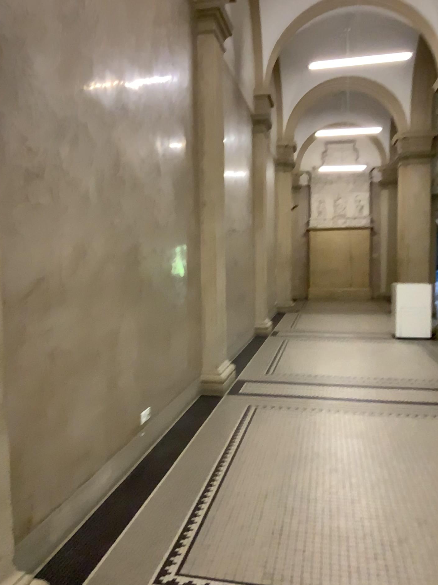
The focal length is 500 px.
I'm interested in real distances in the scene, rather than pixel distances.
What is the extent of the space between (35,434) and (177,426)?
209 cm

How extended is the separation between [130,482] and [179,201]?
2.57 metres

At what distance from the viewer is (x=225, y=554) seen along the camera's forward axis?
251 cm

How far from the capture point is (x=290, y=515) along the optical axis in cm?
287

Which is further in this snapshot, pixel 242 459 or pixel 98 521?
pixel 242 459

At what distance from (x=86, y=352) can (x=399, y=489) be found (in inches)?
84.8

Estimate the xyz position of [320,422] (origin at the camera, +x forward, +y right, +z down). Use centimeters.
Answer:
(446, 92, 116)

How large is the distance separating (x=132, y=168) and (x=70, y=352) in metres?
1.52

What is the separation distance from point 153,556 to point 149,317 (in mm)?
1861

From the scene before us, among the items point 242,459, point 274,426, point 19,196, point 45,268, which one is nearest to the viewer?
point 19,196

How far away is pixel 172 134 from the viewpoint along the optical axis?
4522 mm

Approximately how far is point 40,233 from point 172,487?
6.04 ft

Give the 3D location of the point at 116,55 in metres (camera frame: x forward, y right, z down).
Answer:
(3.32, -0.69, -1.59)

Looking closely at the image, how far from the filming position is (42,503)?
247cm

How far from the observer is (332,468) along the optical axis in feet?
11.5

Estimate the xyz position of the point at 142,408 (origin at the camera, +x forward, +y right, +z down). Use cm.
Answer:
(384, -59, 89)

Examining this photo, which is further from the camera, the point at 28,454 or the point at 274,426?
the point at 274,426

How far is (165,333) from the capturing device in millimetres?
4369

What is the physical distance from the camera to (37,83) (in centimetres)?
241

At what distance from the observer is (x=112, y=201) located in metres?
3.25

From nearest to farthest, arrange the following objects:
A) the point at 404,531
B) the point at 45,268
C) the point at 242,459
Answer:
1. the point at 45,268
2. the point at 404,531
3. the point at 242,459

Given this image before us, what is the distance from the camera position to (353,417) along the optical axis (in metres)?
4.59

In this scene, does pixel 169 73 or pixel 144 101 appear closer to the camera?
pixel 144 101
